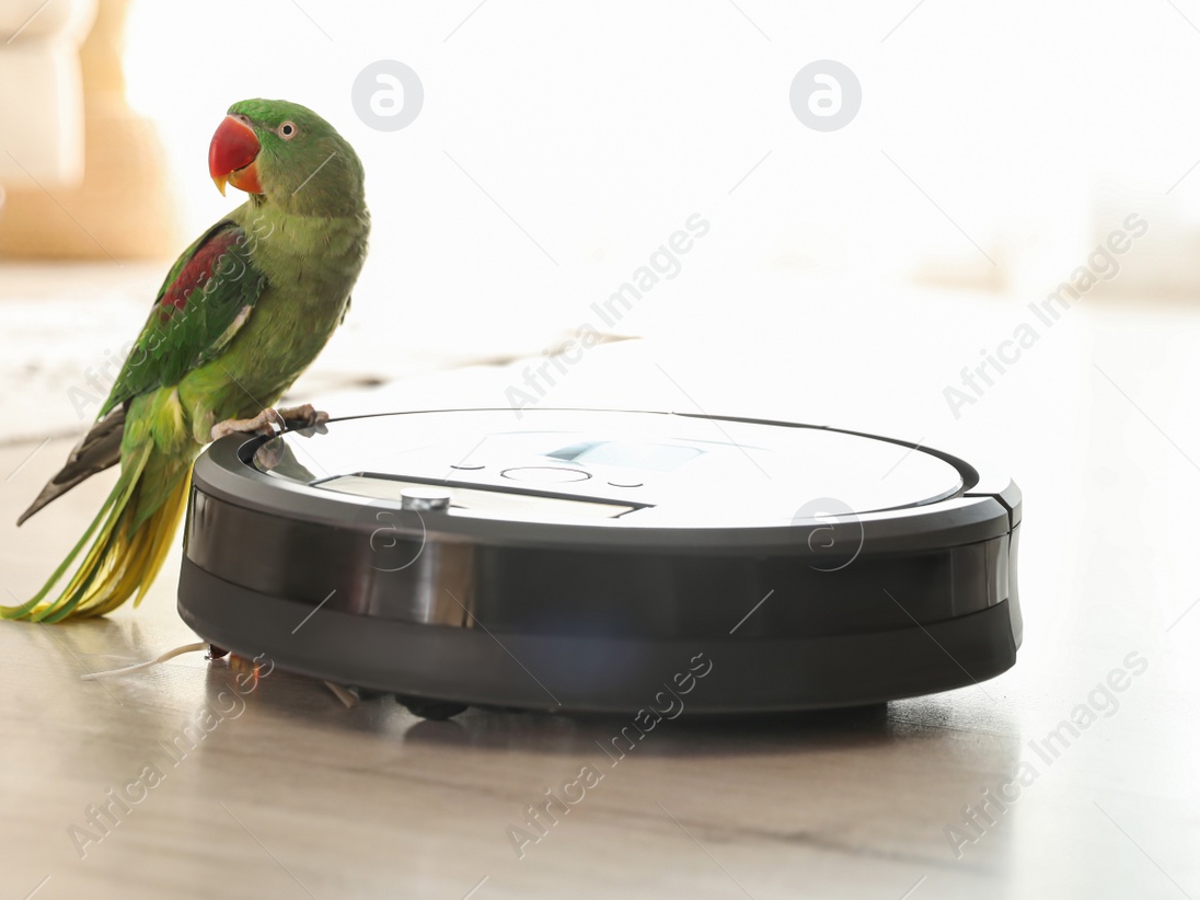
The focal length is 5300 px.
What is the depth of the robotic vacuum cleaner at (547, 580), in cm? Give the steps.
Edge pixels: (180, 558), (1015, 558)
True size ~ 29.5 cm
Size in the image = 1015 - 180 = 835 px
Depth = focal length * true size / size in the image = 5300 * 29.5 / 835 = 187.2 cm
